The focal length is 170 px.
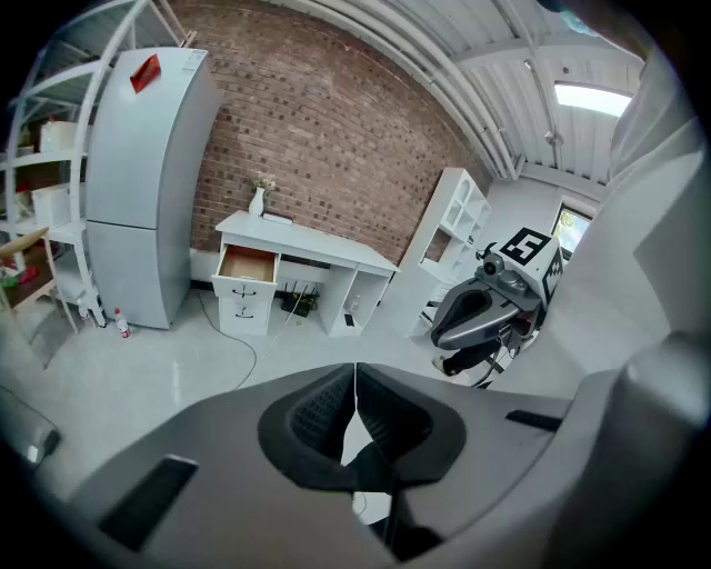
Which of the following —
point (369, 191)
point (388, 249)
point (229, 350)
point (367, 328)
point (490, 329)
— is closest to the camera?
point (490, 329)

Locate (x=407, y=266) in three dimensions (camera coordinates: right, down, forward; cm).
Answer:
(66.4, -21.3, 219.3)

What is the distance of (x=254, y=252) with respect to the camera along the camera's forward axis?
1.04 meters

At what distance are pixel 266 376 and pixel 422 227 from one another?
2267mm

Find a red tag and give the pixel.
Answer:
(146, 71)

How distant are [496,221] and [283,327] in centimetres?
361.0

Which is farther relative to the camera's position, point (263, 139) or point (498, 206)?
point (498, 206)

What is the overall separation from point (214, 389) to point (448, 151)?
332.5 centimetres

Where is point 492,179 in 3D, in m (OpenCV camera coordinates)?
(2.622, -1.996, 2.432)

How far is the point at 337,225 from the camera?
1.72m

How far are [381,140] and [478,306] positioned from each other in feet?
6.22

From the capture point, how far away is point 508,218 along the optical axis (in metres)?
2.23

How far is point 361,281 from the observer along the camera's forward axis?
5.780 ft

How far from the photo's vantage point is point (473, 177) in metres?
2.20

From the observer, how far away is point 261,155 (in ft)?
3.52

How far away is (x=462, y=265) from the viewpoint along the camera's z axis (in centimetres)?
262.4

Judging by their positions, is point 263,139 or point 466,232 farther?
point 466,232

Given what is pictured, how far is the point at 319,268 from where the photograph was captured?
1.71 meters

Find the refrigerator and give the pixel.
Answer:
[138,190]
